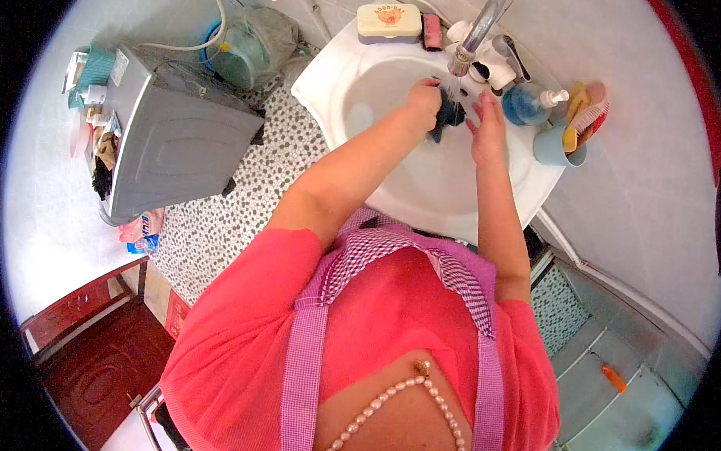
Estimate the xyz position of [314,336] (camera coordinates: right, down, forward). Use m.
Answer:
(-0.034, 0.082, 0.162)

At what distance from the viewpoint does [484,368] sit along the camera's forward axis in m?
0.161

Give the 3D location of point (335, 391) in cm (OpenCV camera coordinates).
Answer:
(-1.9, 12.0, 14.2)

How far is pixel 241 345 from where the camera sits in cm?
14.2

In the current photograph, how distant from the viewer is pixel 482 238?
36.1 cm

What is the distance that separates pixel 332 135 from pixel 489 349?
1.516 ft

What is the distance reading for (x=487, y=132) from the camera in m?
0.330

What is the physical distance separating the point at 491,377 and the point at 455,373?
0.113 feet

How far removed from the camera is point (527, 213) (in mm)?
460

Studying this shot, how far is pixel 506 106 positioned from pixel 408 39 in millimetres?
255

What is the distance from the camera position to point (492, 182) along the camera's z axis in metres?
0.332

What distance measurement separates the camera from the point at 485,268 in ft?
0.942

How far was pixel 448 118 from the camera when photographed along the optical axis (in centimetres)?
46.4

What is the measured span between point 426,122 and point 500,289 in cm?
26.6

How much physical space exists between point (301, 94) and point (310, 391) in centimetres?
52.0

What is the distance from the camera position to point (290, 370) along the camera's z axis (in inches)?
5.56

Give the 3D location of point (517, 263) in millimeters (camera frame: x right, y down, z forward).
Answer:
(237, 59, 303)

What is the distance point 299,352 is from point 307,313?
0.033m
